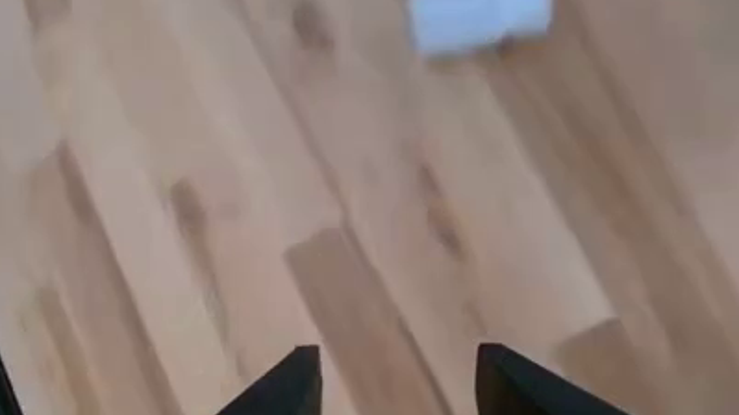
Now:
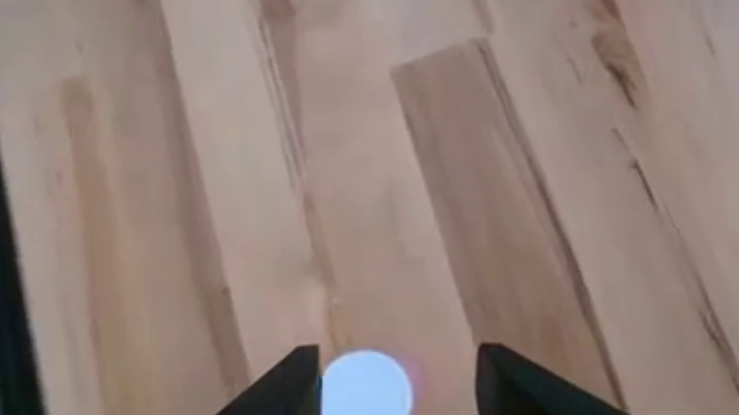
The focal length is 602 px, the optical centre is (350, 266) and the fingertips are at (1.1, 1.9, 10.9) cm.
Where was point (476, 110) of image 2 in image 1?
[350, 277]
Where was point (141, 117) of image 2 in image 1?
[102, 311]
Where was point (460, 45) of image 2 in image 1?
[330, 228]
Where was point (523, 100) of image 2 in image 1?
[382, 266]
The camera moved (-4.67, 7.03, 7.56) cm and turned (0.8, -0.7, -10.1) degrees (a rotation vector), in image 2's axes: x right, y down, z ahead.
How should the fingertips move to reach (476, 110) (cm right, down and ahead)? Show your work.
Match in image 1: (350, 277)
Lens distortion: small
With the camera's turn undone = (350, 277) rotated by (-0.8, 0.7, 10.1) degrees = (355, 286)
Disparity in y = 286 - 110 = 176 px
Pixels from centre = 286 - 266 = 20 px
Depth = (focal length * move down - pixels from centre * move ahead) / disparity = (602 * 7.03 - 20 * 7.56) / 176 = (4232.06 - 151.2) / 176 = 4080.86 / 176 = 23.2 cm
Right of the camera = (x - centre x) * depth / focal length = (476 - 350) * 23.2 / 602 = 4.9 cm
Down from the camera = (y - centre y) * depth / focal length = (110 - 266) * 23.2 / 602 = -6.0 cm
From the fingertips = (right, down, depth) - fingertips = (4.9, -6.0, 23.2) - (1.1, 1.9, 10.9) = (3.8, -7.9, 12.3) cm
Between the fingers? no
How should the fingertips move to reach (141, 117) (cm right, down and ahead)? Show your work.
Match in image 1: (102, 311)
Lens distortion: small
With the camera's turn undone = (102, 311) rotated by (-0.8, 0.7, 10.1) degrees = (106, 276)
Disparity in y = 276 - 117 = 159 px
Pixels from centre = 276 - 266 = 10 px
Depth = (focal length * move down - pixels from centre * move ahead) / disparity = (602 * 7.03 - 10 * 7.56) / 159 = (4232.06 - 75.6) / 159 = 4156.46 / 159 = 26.1 cm
Right of the camera = (x - centre x) * depth / focal length = (141 - 350) * 26.1 / 602 = -9.1 cm
Down from the camera = (y - centre y) * depth / focal length = (117 - 266) * 26.1 / 602 = -6.5 cm
From the fingertips = (right, down, depth) - fingertips = (-9.1, -6.5, 26.1) - (1.1, 1.9, 10.9) = (-10.2, -8.4, 15.2) cm
Between the fingers? no
